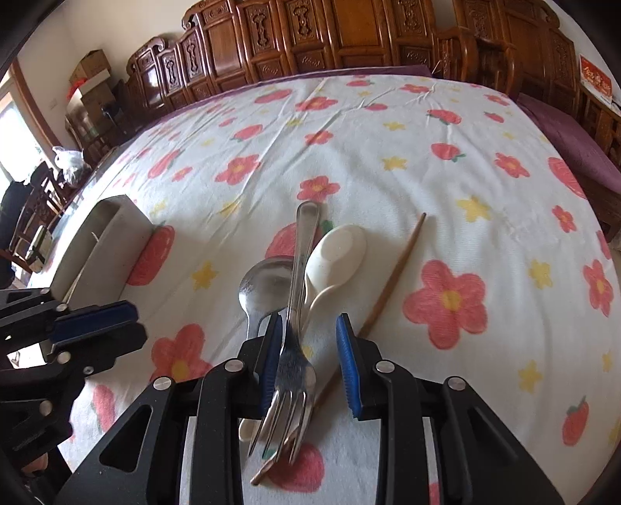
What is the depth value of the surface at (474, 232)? Roughly 14.2 cm from the viewpoint.
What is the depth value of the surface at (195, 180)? Roughly 26.3 cm from the viewpoint.
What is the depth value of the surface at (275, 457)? Roughly 9.6 cm from the viewpoint.
